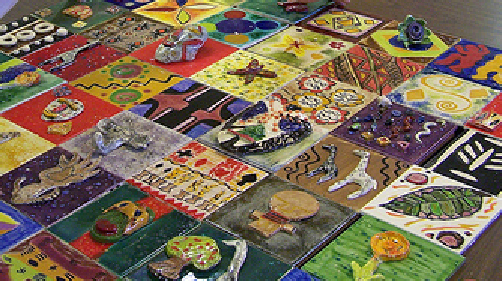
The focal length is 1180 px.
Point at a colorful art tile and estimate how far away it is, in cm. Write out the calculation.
Position in the image: (130, 241)
Endpoints: (48, 230), (197, 223)
Size in pixels = sqrt((197 - 48)^2 + (230 - 223)^2) = 149 px
Actual size: about 21.6 cm
Distance from the camera = focal length * actual size / size in pixels = 1180 * 21.6 / 149 = 171.1 cm
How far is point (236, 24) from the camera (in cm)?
219.2
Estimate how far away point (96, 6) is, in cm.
229.1
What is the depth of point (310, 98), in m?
1.957
